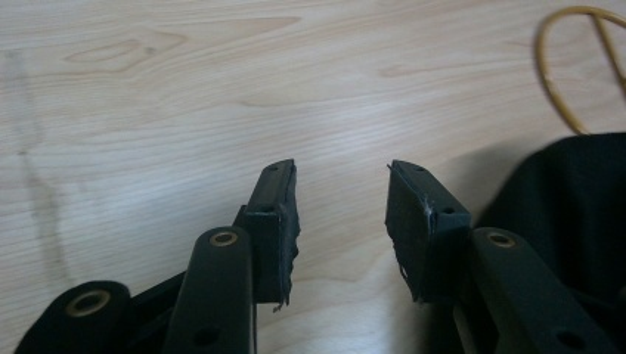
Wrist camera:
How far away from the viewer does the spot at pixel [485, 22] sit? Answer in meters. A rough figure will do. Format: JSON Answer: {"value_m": 0.25}
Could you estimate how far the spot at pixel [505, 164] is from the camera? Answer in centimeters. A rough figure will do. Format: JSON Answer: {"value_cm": 20}
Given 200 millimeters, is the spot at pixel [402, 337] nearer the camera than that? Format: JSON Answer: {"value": true}
